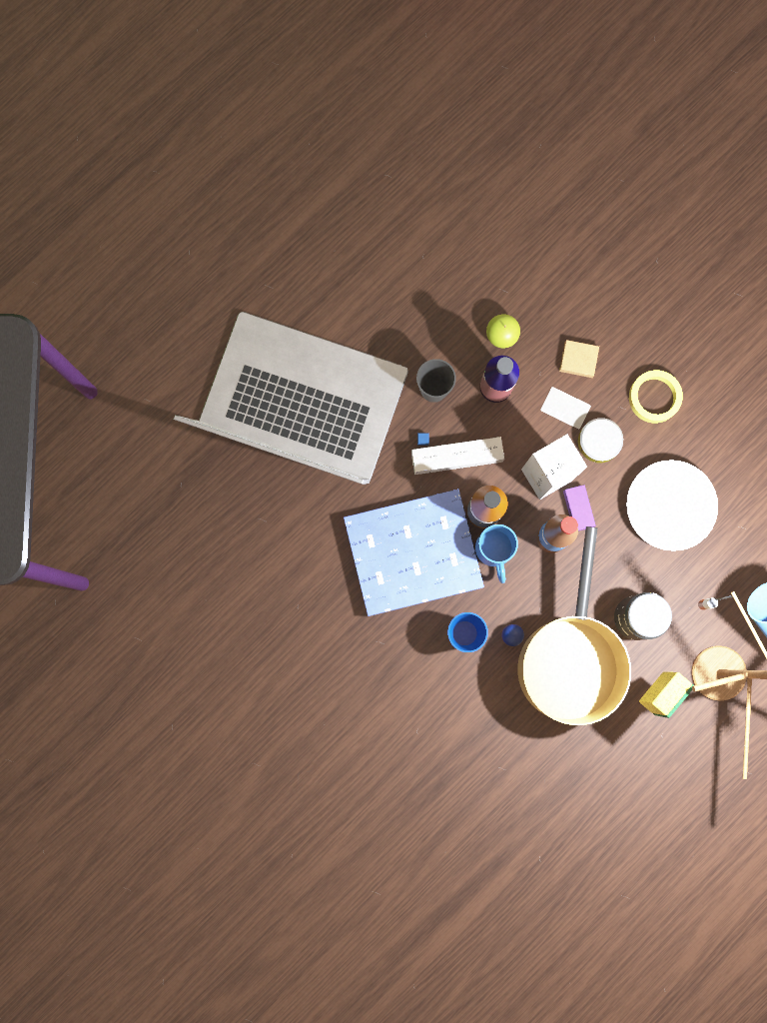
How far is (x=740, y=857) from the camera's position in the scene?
2.362m

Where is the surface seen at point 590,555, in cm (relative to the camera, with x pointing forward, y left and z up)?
(229.3, -38.3, -8.2)

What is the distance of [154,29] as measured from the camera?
8.381 feet

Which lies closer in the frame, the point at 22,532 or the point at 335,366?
the point at 22,532

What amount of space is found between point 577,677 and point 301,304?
3.010 feet

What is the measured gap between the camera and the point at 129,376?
246.8cm

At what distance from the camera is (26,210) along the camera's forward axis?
2.507 meters

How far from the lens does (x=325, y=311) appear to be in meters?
2.485

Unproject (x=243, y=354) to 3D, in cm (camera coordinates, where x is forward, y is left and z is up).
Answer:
(246.2, 27.8, 31.2)

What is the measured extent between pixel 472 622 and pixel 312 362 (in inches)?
23.74

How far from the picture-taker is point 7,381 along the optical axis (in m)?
1.997

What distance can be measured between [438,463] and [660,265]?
0.610 metres

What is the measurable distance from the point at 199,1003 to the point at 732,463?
1.456 metres

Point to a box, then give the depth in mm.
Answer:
[579, 359], 2454 mm

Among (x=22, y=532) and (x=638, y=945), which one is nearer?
(x=22, y=532)

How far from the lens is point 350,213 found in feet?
8.234

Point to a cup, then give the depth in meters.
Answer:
(435, 380), 2.465 meters

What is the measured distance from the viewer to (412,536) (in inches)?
94.64
